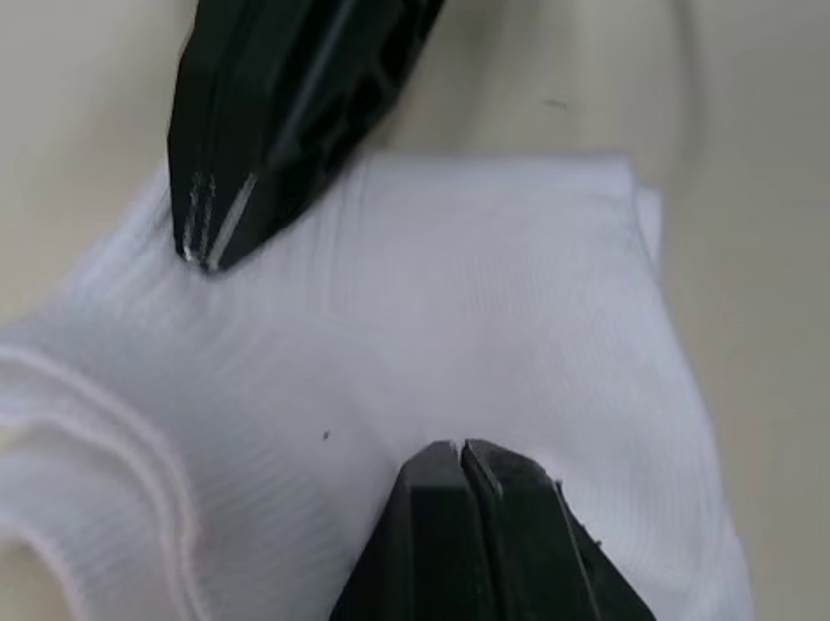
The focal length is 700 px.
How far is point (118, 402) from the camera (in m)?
0.088
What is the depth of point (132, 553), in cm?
8.1
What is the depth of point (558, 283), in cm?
11.2
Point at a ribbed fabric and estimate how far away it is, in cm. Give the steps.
Position in the image: (232, 421)
Endpoints: (22, 538), (693, 386)
Span in pixels = √((693 − 22)² + (538 − 386)²) = 688 px
Actual span ≈ 9.3 cm
Distance = focal length × actual span / span in pixels = 700 × 9.3 / 688 = 9.5 cm
